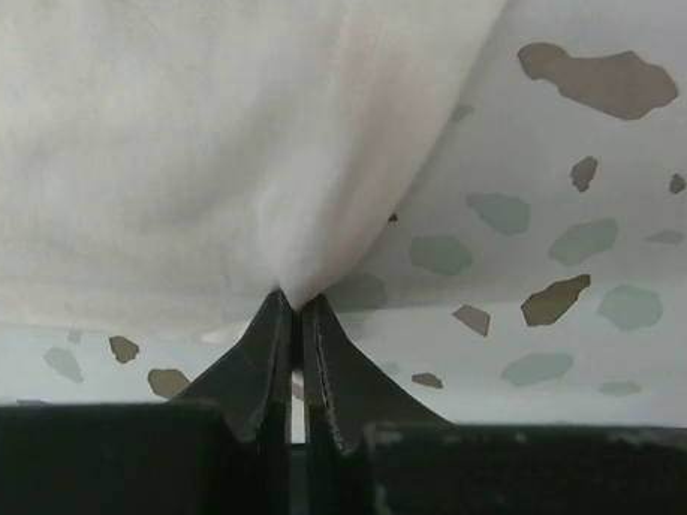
Operator: Which sits closer to the camera, the point at (415,310) or the point at (151,45), in this frame? Tell me briefly.
Robot: The point at (151,45).
Operator: From the camera's point of view, which is nearer: the point at (204,150) or the point at (110,324)? Tell me briefly.
Robot: The point at (204,150).
Operator: Say how far the point at (151,45) is from the point at (639,276). Round it. Tell me briefly.
Robot: About 0.12 metres, straight-line.
